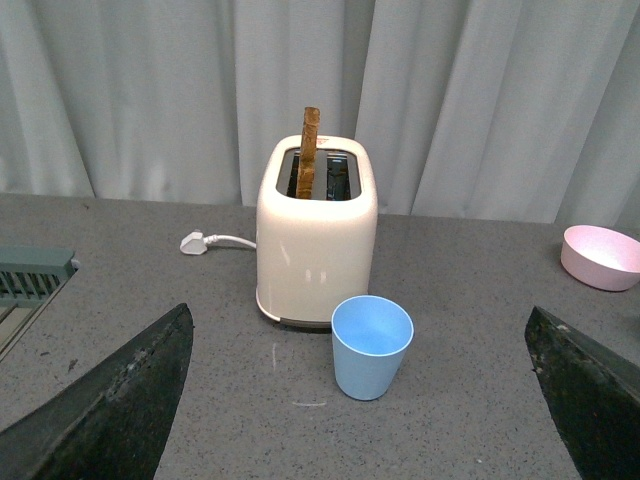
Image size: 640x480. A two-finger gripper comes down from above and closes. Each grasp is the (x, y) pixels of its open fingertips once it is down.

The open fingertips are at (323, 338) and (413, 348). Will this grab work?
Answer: Yes

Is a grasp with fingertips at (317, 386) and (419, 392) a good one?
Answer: No

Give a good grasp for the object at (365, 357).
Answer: [[323, 334], [414, 352]]

